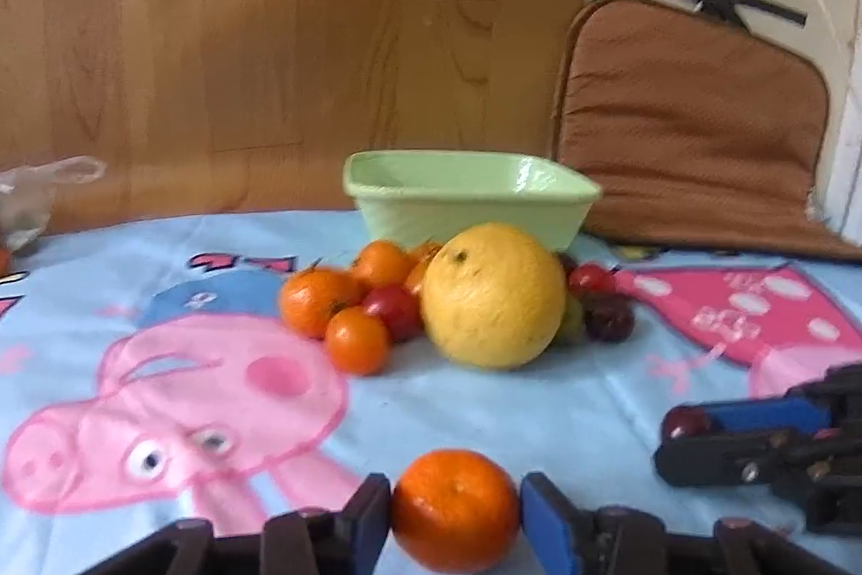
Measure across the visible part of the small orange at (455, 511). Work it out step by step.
Physical span ≈ 3.4 cm
Opposite edges: (455, 448), (455, 574)
Span in pixels = 574 - 448 = 126 px
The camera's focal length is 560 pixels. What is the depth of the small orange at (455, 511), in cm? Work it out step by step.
Depth = focal length * physical span / span in pixels = 560 * 3.4 / 126 = 15.1 cm
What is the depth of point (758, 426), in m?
0.186
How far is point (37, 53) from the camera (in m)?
0.350
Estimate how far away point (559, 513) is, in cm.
11.7
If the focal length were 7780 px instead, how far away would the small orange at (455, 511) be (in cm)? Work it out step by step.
Depth = focal length * physical span / span in pixels = 7780 * 3.4 / 126 = 209.9 cm
